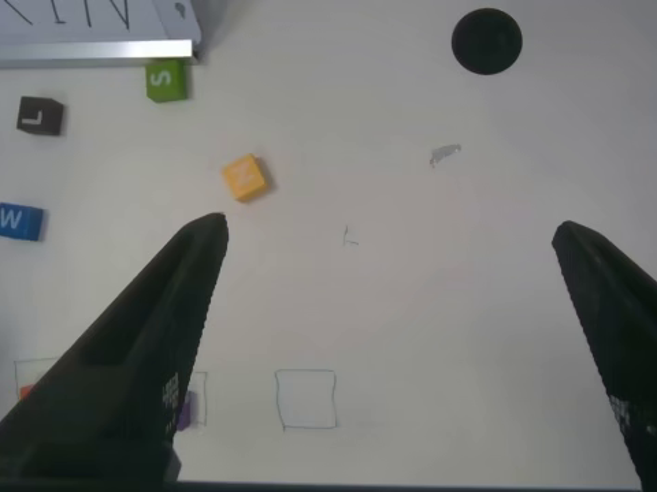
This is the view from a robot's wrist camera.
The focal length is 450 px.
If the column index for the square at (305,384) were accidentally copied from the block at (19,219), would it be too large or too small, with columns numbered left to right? too small
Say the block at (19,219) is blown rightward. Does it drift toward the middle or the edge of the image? the middle
